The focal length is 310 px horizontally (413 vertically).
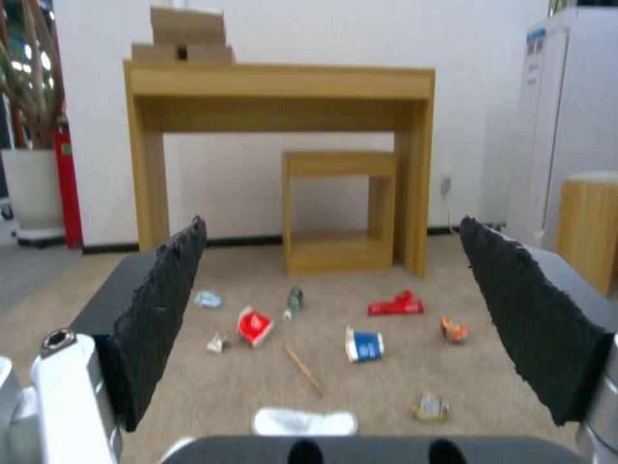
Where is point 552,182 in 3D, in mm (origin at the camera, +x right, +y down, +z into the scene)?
(1327, -200, 1679)

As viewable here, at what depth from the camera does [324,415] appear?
0.813 metres

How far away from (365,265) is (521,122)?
1.153m

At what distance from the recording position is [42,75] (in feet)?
6.704

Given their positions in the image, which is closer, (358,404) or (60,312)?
(358,404)

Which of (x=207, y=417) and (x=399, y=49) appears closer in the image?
(x=207, y=417)

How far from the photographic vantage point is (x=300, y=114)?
169.1cm

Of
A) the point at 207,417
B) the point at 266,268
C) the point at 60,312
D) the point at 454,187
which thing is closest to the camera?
the point at 207,417

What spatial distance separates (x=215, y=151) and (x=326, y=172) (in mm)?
781

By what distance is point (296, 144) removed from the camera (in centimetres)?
200.5

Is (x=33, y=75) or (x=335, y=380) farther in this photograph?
(x=33, y=75)

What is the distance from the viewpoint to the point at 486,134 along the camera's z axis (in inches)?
85.90

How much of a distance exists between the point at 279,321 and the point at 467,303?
0.817 m

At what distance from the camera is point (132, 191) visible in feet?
6.159

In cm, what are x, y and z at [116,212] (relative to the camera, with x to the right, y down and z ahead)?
(-118.7, -8.7, 188.0)

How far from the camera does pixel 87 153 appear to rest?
181.0cm

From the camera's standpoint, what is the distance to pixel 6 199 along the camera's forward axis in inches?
102.73

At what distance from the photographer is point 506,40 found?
2093 millimetres

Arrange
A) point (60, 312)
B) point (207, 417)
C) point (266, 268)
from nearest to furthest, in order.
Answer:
1. point (207, 417)
2. point (60, 312)
3. point (266, 268)

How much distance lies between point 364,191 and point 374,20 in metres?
0.812

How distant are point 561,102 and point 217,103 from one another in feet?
5.913

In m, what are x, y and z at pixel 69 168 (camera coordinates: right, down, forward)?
(-1.513, -0.295, 1.918)

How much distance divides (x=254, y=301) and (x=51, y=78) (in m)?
1.889
